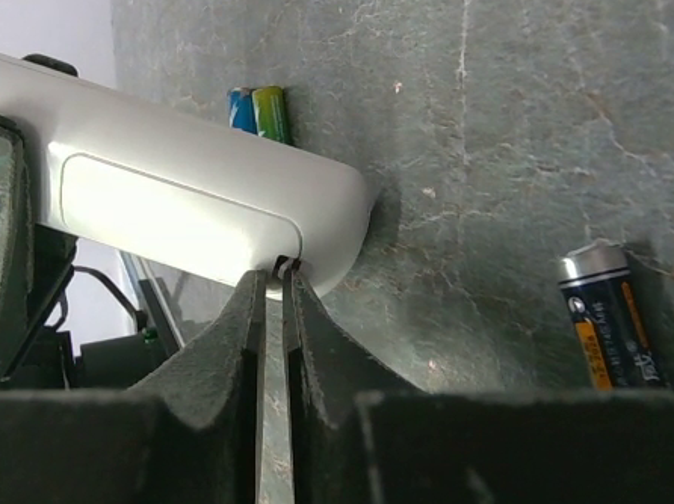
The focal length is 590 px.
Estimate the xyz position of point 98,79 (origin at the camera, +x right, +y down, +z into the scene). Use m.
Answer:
(-0.261, -0.189, 0.614)

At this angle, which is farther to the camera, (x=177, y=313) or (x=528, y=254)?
(x=177, y=313)

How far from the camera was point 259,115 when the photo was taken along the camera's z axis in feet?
0.633

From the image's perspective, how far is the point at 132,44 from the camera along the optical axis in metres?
0.460

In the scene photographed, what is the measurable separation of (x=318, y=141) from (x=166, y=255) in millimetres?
59

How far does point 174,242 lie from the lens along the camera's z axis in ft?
0.472

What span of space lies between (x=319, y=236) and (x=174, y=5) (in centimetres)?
23.6

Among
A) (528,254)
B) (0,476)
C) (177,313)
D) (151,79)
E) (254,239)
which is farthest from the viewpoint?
(177,313)

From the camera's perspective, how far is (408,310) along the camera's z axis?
0.482 ft

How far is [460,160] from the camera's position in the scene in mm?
121

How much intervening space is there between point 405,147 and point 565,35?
0.049 meters

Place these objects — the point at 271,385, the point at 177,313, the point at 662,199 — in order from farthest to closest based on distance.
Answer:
1. the point at 177,313
2. the point at 271,385
3. the point at 662,199

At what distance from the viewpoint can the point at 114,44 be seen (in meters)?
0.551

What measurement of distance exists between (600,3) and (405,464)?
0.254ft

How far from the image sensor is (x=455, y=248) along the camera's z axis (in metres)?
0.127

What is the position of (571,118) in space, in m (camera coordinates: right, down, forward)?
(0.037, -0.021, 0.096)

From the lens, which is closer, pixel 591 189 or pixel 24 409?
pixel 24 409

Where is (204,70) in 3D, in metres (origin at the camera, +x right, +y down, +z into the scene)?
(-0.064, -0.088, 0.276)

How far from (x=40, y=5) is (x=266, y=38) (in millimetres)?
494

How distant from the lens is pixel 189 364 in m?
0.089

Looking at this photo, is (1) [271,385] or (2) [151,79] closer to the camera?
(1) [271,385]

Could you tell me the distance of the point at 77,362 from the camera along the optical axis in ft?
1.396
